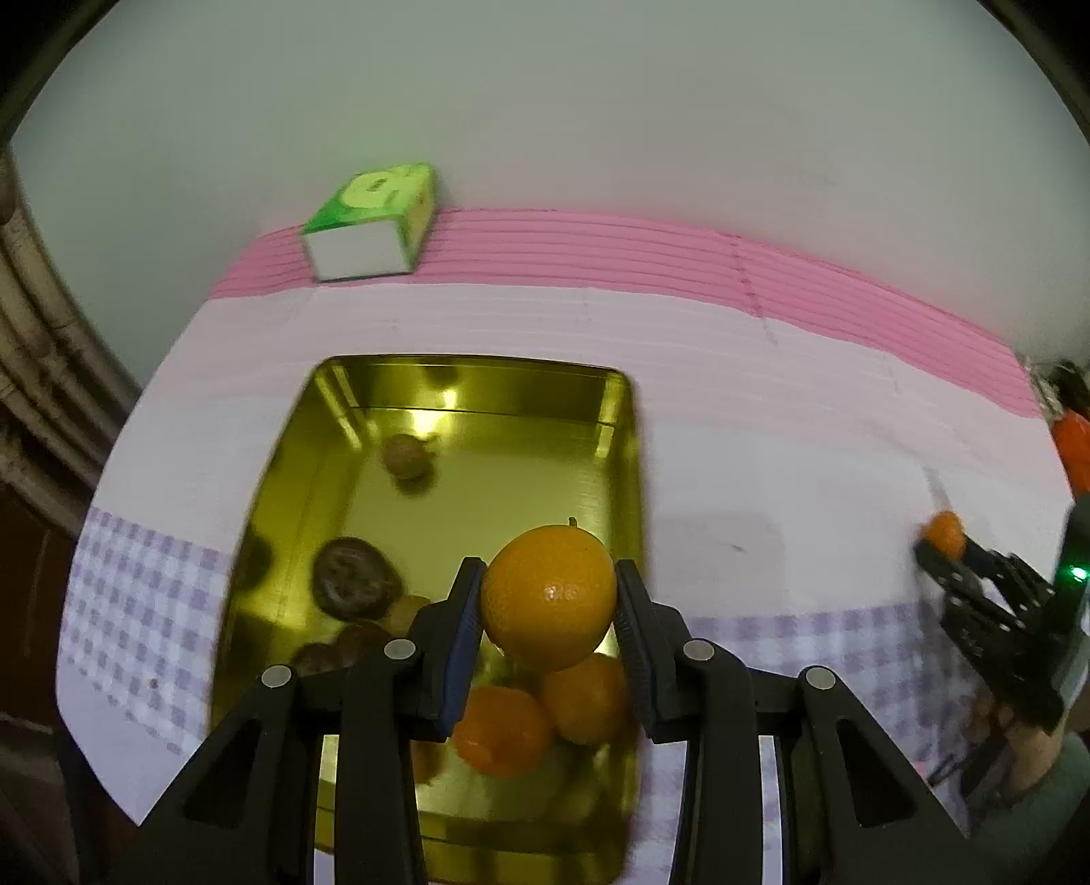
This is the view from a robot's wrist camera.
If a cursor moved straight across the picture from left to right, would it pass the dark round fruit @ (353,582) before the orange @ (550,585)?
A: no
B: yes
B

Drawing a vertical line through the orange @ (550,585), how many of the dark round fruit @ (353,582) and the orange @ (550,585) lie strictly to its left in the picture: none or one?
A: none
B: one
B

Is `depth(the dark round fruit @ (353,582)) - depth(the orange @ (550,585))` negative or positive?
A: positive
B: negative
A

